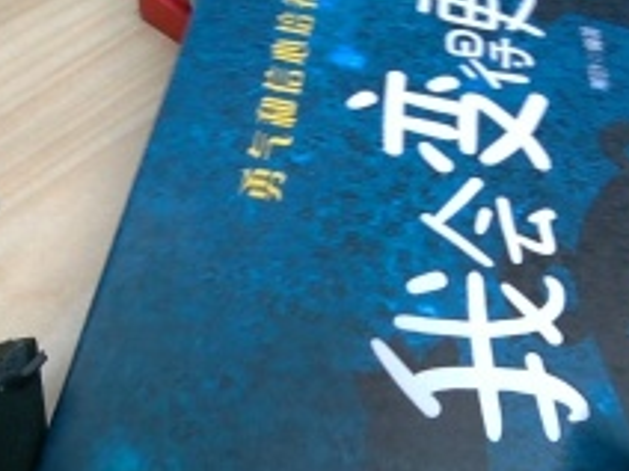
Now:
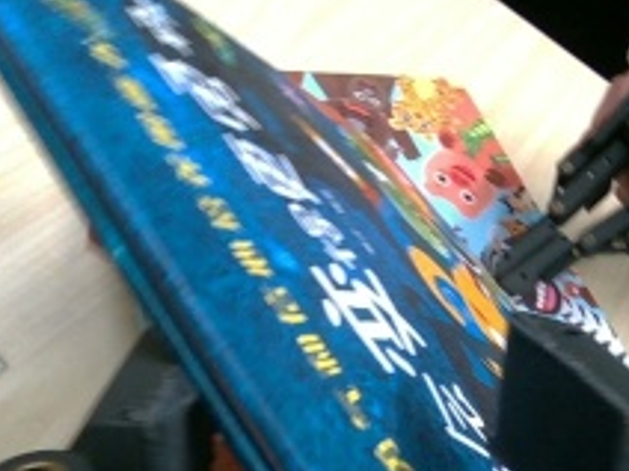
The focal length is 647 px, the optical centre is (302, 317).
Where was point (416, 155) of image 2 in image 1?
out of view
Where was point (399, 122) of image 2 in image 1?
out of view
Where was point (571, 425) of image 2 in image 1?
on the gripper
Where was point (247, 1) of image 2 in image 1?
out of view
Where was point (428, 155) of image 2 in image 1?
out of view
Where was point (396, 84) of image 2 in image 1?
out of view
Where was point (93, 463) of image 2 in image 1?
on the gripper
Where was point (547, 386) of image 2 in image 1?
on the gripper
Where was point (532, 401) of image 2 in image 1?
on the gripper
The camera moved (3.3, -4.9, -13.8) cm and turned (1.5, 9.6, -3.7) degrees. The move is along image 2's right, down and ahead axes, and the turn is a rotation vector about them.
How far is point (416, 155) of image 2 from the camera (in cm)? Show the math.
Match in image 1: out of view, so can't triangulate
Depth ≈ 38.8 cm
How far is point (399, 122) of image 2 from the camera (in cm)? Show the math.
Match in image 1: out of view, so can't triangulate
Depth ≈ 40.0 cm
